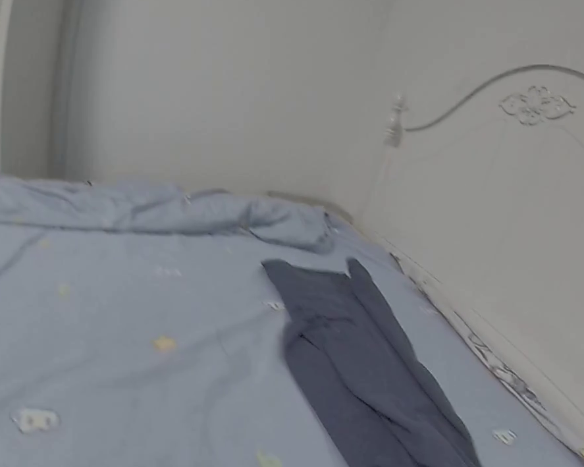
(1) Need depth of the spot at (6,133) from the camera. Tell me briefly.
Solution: Roughly 116.2 cm from the viewpoint.
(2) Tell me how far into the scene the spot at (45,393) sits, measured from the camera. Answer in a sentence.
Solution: I'd say 27.7 cm.
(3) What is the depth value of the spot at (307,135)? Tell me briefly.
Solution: Maybe 189.9 cm.
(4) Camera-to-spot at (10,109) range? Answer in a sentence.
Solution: I'd say 116.7 cm.
